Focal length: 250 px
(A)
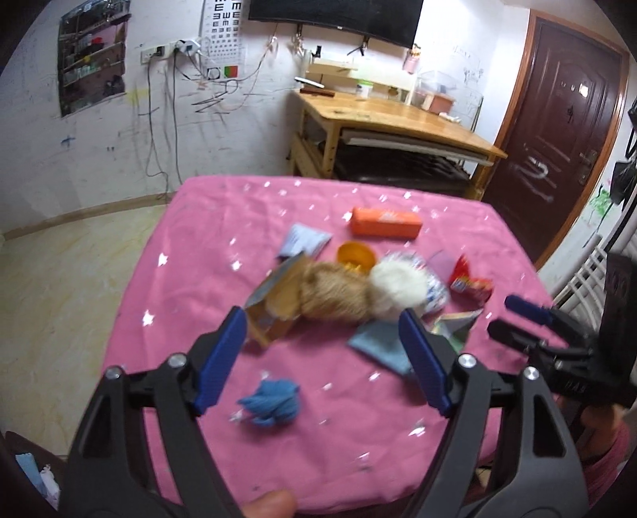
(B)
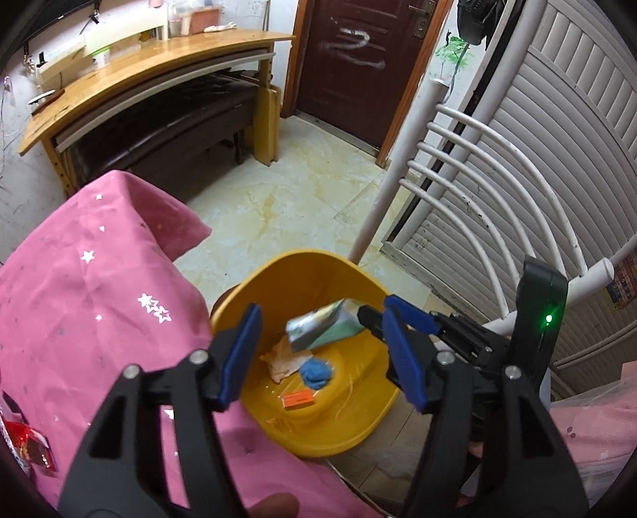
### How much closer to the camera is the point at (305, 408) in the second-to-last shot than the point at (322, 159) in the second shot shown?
1304 mm

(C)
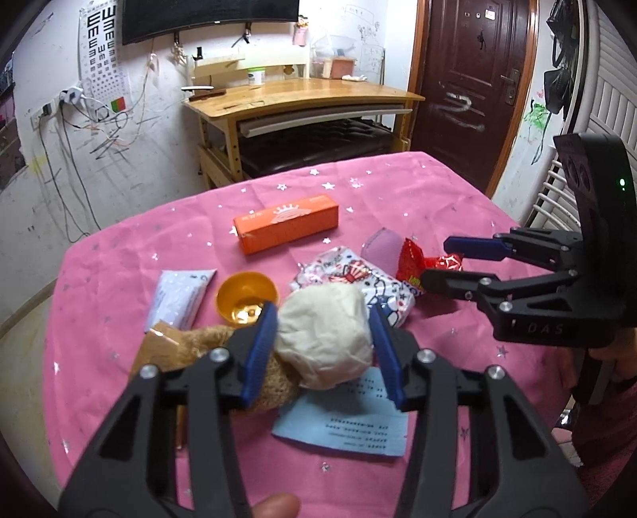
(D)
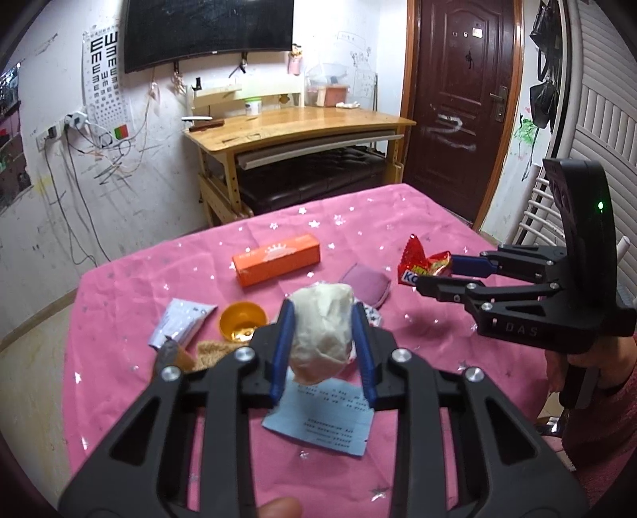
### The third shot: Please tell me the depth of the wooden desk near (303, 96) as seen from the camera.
758 mm

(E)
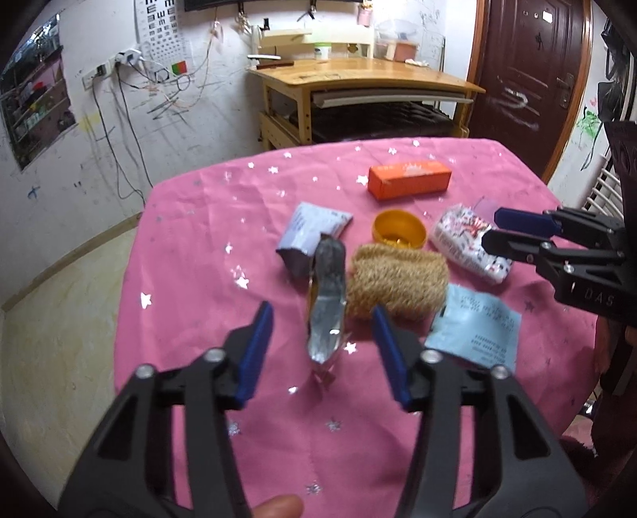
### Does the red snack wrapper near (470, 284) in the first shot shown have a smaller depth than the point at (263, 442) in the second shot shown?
nope

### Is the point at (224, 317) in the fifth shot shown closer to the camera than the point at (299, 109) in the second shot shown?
yep

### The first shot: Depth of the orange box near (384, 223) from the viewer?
288 mm

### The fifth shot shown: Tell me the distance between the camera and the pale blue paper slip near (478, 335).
128 mm

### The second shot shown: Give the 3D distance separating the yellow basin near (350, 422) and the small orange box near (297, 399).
162 mm

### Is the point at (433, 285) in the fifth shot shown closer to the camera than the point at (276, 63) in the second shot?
yep

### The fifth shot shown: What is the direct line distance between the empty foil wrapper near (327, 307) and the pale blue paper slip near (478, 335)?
102 mm

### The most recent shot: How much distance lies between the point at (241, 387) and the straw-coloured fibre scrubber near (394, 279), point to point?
103 mm

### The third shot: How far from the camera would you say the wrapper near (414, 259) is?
171 mm

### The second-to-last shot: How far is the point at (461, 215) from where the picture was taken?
1737 mm

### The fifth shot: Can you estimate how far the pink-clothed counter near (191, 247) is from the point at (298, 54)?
1377 mm

